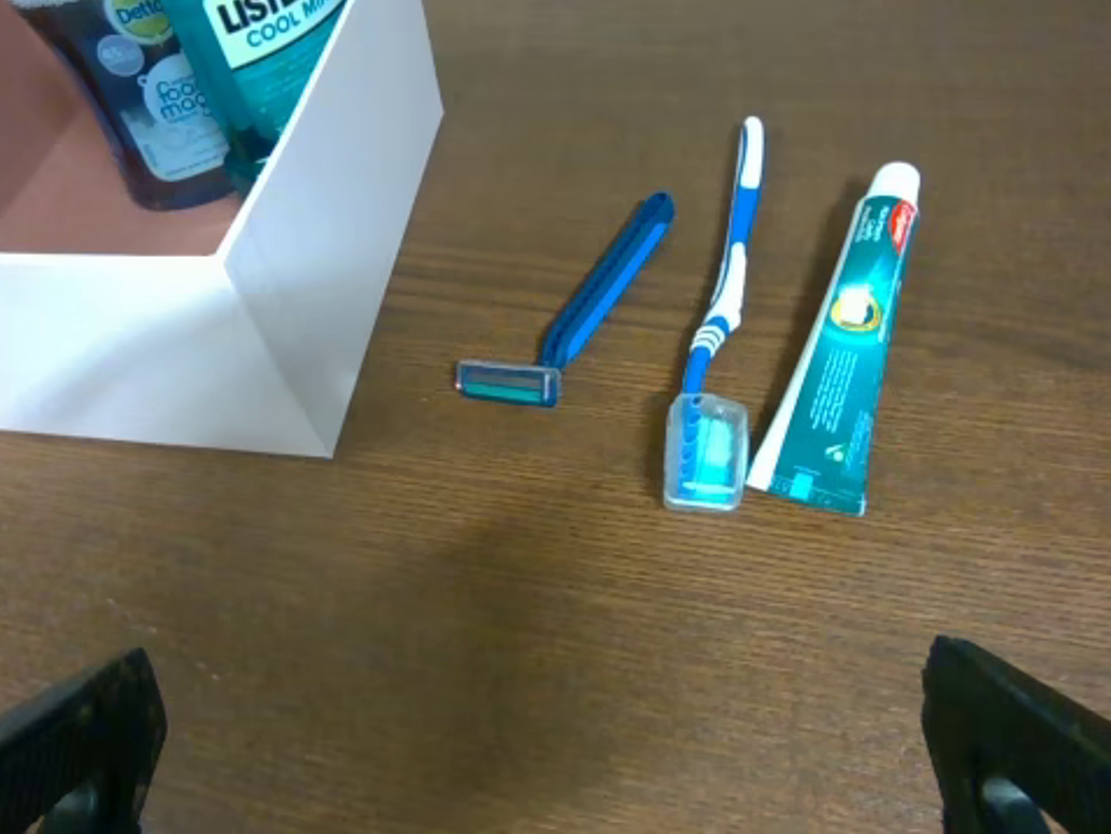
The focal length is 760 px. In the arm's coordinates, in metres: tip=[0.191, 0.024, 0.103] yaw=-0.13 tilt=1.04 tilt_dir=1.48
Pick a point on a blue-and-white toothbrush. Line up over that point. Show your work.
Blue-and-white toothbrush: at (706, 439)
Spot straight below the gripper: (554, 812)
Offset right in the image: about 0.049 m
Offset up in the image: about 0.101 m
Image right, in the arm's axes = (cos(yaw), sin(yaw)) = (cos(-0.13), sin(-0.13)) = (0.992, -0.130)
Image up, in the arm's axes = (-sin(yaw), cos(yaw)) = (0.130, 0.992)
Move = offset right * image right + offset up * image up = 0.049 * (0.992, -0.130) + 0.101 * (0.130, 0.992) = (0.062, 0.094) m
New position = tip + move = (0.191, 0.024) + (0.062, 0.094) = (0.253, 0.118) m
Distance to move = sqrt(0.062^2 + 0.094^2) = 0.113 m
Lined up before the move (within 0.02 m)? 0.113 >= 0.02, so no
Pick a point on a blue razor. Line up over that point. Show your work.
Blue razor: at (490, 380)
Spot straight below the gripper: (554, 812)
Offset right in the image: about -0.019 m
Offset up in the image: about 0.133 m
Image right, in the arm's axes = (cos(yaw), sin(yaw)) = (cos(-0.13), sin(-0.13)) = (0.992, -0.130)
Image up, in the arm's axes = (-sin(yaw), cos(yaw)) = (0.130, 0.992)
Move = offset right * image right + offset up * image up = -0.019 * (0.992, -0.130) + 0.133 * (0.130, 0.992) = (-0.002, 0.134) m
New position = tip + move = (0.191, 0.024) + (-0.002, 0.134) = (0.189, 0.158) m
Distance to move = sqrt((-0.002)^2 + 0.134^2) = 0.134 m
Lined up before the move (within 0.02 m)? 0.134 >= 0.02, so no
